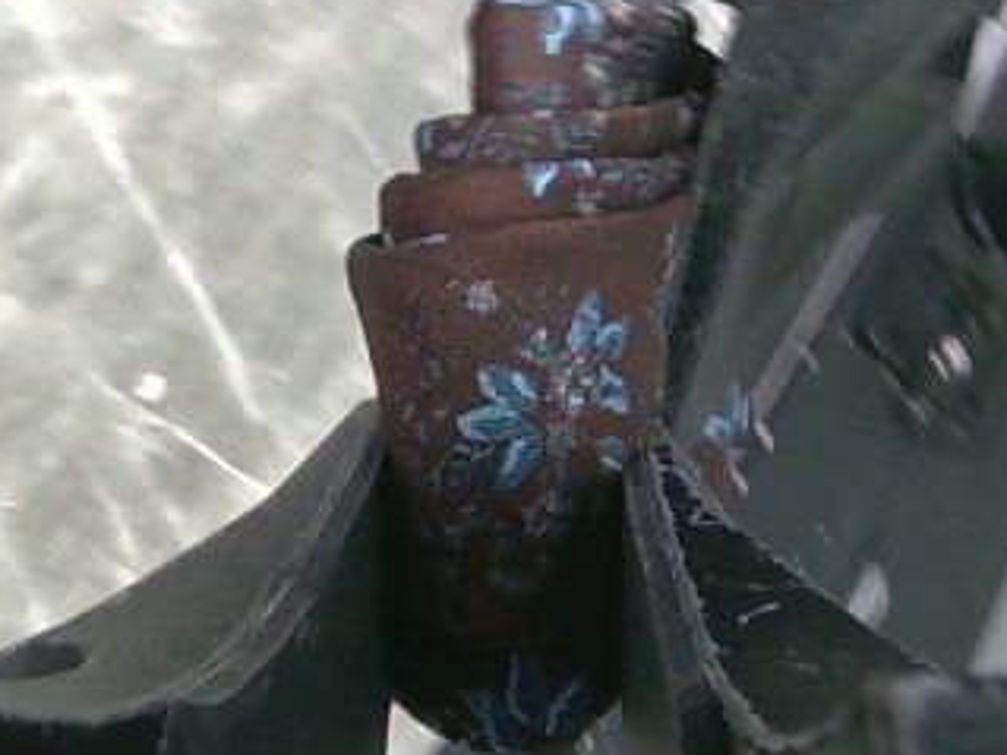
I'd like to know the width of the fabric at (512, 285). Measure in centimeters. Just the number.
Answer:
3.0
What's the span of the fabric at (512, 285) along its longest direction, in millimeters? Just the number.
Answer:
79
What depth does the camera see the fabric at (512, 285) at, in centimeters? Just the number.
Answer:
11.8
